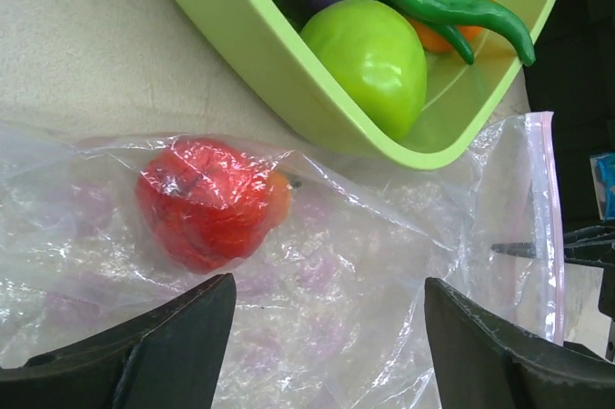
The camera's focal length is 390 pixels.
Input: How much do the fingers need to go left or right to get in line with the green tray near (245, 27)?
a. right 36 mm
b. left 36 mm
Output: b
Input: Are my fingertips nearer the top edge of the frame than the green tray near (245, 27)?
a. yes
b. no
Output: b
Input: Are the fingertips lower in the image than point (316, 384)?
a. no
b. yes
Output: a
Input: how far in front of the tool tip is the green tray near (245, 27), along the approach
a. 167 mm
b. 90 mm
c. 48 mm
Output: b
